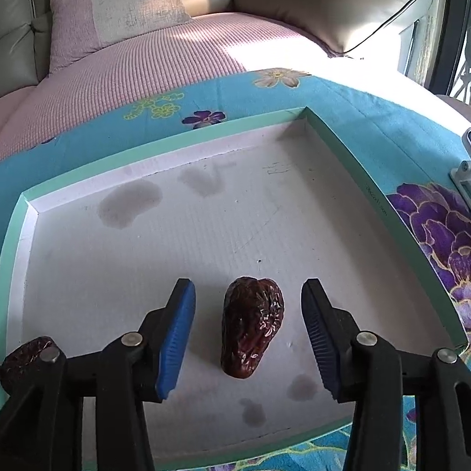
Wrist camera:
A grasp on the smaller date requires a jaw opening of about 29mm.
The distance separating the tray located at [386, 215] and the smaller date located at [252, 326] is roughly 113mm.
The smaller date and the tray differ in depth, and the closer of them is the smaller date.
